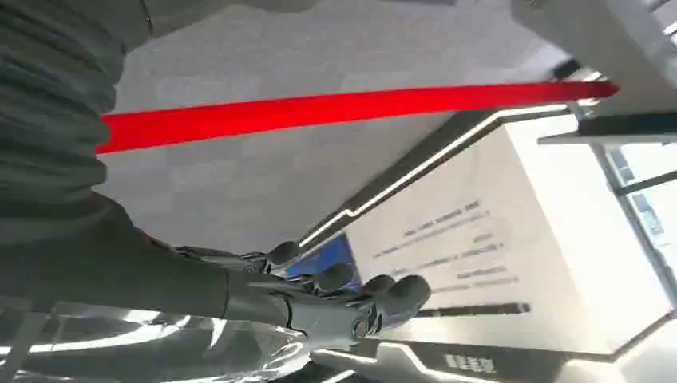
(1) For the log: distance between the point at (546, 269) and the point at (609, 294) in m?
Solution: Approx. 0.40 m
(2) For the log: distance between the point at (327, 142) and the point at (508, 250) in m?
Solution: Approx. 1.56 m
(3) For the log: distance between the point at (563, 29) and the point at (374, 45) in m?
Solution: Approx. 1.02 m
